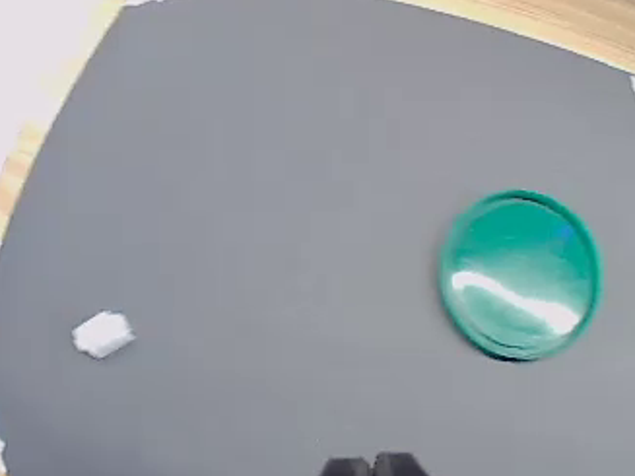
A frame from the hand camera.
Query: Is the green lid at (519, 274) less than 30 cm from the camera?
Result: yes
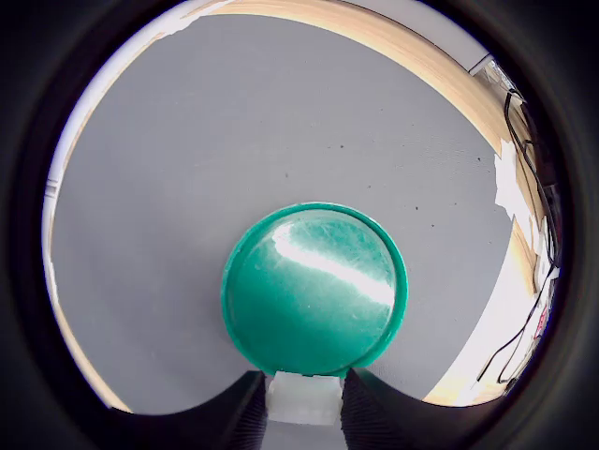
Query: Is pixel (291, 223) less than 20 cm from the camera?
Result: yes
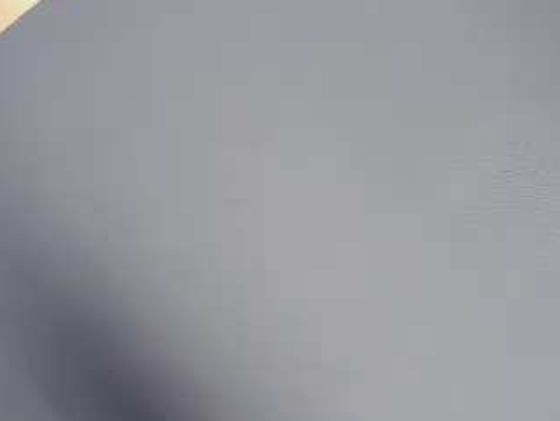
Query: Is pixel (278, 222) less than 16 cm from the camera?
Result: yes
